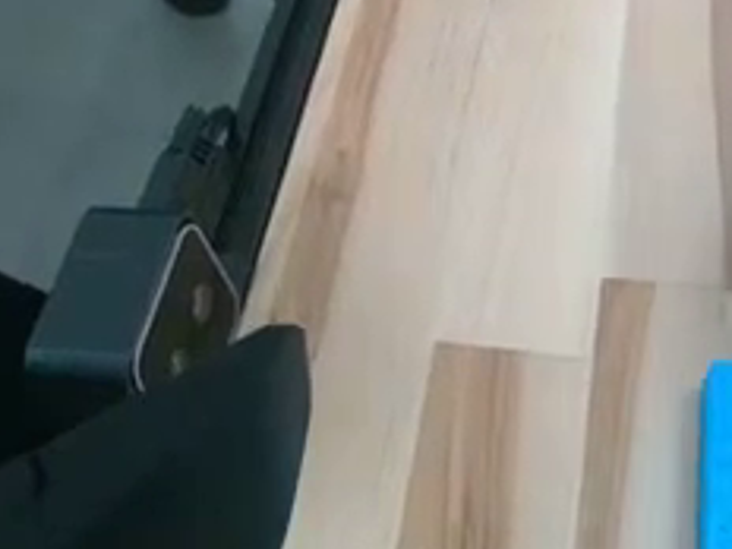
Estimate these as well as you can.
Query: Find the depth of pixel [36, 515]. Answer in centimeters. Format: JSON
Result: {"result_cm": 7.1}
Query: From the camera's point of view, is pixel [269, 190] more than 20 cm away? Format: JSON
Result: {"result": true}
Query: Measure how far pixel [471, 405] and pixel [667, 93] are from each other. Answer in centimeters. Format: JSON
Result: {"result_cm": 12.5}
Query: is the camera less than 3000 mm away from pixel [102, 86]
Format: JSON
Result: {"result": true}
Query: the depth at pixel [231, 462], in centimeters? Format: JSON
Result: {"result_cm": 9.0}
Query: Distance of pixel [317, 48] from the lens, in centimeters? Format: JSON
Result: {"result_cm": 35.4}
